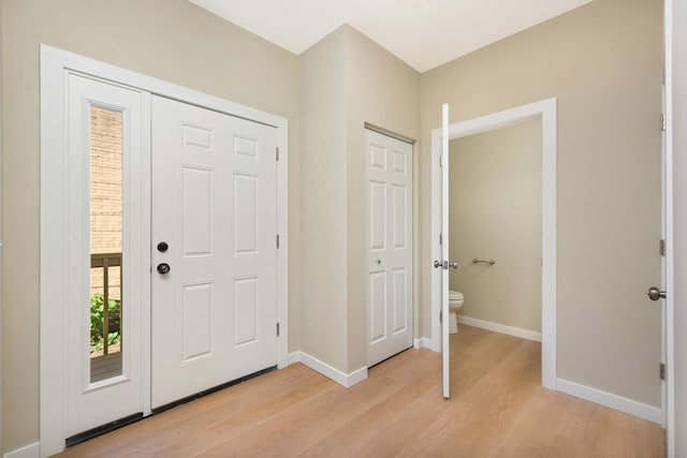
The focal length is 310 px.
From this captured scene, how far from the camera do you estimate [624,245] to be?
1.95 metres

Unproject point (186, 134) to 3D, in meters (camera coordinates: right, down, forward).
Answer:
(-1.06, -0.63, 2.07)

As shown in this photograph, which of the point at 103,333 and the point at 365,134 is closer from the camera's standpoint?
the point at 103,333

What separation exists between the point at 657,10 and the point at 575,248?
1.49m

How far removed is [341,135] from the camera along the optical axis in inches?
91.7

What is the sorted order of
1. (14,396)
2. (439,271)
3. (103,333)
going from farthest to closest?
1. (439,271)
2. (103,333)
3. (14,396)

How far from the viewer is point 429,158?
9.78 feet

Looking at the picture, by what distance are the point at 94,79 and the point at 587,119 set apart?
3060 mm

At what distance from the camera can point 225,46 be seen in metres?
2.26

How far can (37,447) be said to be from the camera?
5.06 feet

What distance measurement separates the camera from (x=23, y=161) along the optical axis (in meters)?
1.52

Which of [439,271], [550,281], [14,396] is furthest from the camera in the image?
[439,271]

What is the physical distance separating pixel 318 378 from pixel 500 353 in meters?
1.70

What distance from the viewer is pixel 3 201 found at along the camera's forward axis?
58.1 inches

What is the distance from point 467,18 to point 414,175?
1.29 meters

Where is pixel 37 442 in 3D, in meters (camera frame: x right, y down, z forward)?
(-1.54, 1.07, 1.55)

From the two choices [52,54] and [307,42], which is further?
[307,42]

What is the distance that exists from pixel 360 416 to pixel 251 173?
1.86 meters

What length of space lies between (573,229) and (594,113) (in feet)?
2.56

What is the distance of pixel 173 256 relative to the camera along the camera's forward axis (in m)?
2.01

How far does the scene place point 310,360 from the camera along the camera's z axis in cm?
259

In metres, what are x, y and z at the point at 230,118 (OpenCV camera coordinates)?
(-0.84, -0.82, 2.28)

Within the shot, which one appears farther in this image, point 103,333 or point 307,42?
point 307,42
